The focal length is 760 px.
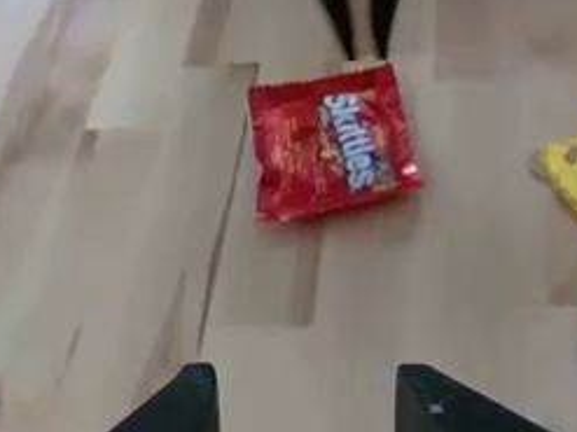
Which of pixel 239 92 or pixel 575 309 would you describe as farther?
pixel 239 92

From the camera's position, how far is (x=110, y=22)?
0.443 m

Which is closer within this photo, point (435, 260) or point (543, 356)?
point (543, 356)

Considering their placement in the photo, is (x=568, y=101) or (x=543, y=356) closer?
(x=543, y=356)

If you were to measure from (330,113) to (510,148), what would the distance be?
7.9cm

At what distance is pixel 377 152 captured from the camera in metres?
0.331

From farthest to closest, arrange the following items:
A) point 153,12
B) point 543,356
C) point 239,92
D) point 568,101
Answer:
point 153,12, point 239,92, point 568,101, point 543,356

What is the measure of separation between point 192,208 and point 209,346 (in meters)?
0.073

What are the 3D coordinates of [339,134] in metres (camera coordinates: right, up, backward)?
(0.022, 0.035, -0.338)

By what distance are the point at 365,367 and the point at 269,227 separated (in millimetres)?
80

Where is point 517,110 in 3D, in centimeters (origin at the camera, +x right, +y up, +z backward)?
(10.1, 4.6, -34.8)

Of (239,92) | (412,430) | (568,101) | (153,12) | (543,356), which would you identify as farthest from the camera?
(153,12)

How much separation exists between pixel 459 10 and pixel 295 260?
0.168 m

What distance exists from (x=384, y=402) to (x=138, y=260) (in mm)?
126

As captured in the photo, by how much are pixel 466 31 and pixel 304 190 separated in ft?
0.421

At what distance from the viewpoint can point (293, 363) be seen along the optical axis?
28.8 cm

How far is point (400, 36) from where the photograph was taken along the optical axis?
1.285ft

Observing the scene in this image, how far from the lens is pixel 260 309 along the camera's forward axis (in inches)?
12.03

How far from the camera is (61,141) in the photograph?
388 millimetres

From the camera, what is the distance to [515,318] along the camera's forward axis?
0.285 m

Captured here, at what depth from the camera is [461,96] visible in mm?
359

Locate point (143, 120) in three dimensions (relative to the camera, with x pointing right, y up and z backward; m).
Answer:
(-0.074, 0.048, -0.386)

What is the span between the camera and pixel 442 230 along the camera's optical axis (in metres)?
0.315
